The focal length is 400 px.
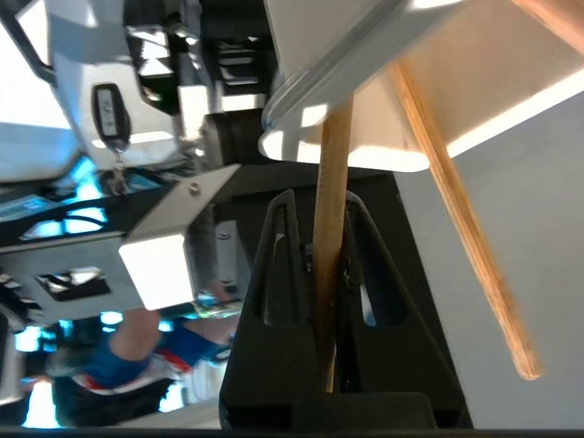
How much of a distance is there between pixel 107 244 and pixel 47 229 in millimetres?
50

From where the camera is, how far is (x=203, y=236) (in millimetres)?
360

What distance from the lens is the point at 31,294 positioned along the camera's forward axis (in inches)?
13.49

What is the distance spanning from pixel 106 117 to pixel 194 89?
1.499 ft

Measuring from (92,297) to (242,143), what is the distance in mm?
212

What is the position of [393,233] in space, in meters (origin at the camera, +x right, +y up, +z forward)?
(0.093, -0.014, 0.367)

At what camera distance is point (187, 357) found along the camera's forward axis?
1306 millimetres

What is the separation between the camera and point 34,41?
1.596 feet

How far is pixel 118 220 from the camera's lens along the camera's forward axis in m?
0.33

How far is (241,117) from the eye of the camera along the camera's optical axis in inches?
16.78

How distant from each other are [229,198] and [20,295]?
20.4cm

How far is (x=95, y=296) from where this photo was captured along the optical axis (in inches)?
14.73

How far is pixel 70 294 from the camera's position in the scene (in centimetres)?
36.2

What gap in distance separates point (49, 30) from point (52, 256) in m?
0.32

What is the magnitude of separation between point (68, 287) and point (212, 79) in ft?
1.29

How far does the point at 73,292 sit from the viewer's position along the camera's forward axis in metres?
0.36

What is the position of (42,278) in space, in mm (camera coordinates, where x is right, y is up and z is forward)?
(-218, -52, 336)

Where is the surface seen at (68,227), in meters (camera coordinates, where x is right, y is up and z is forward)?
(-0.187, -0.007, 0.323)
